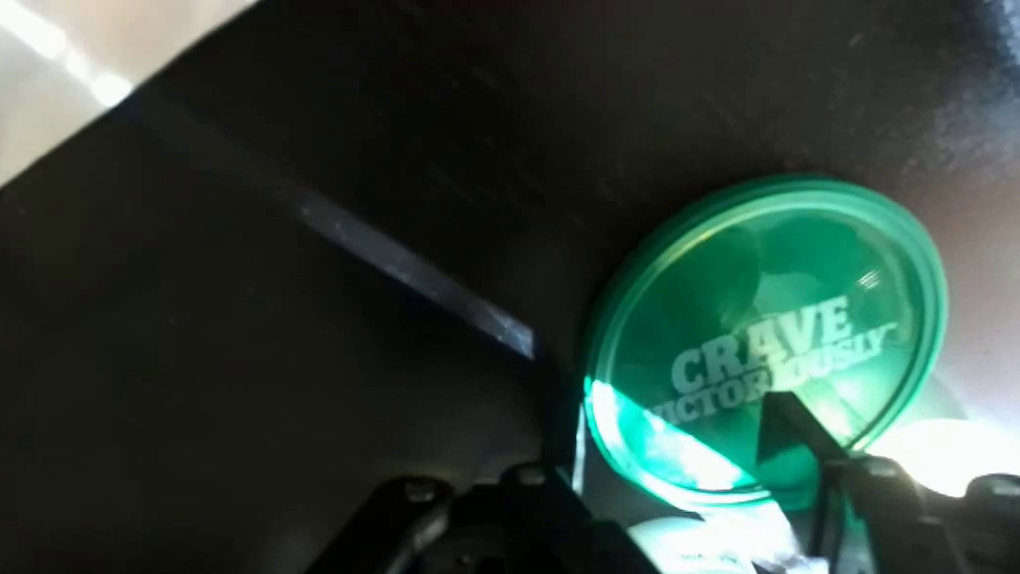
The green lid at pixel <774, 296> is roughly 8.6 cm across.
Along the camera's viewing axis, the green lid at pixel <774, 296> is 15.8 cm out.
